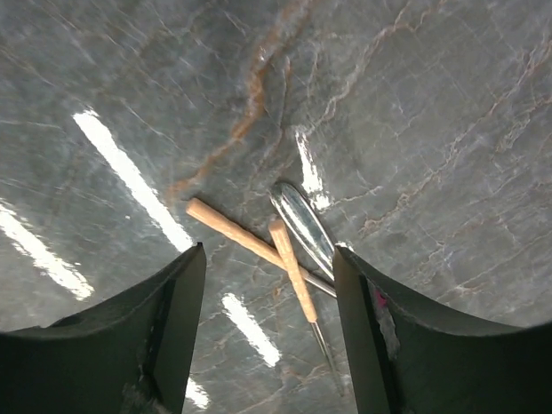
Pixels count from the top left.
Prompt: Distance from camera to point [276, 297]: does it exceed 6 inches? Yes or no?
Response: Yes

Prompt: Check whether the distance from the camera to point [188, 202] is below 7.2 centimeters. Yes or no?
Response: No

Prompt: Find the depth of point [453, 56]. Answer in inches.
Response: Around 6.2 inches

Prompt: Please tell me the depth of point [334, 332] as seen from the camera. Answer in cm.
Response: Around 23.9 centimeters

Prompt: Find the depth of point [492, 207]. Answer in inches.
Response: Around 8.0 inches

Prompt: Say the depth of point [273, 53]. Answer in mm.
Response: Around 145 millimeters

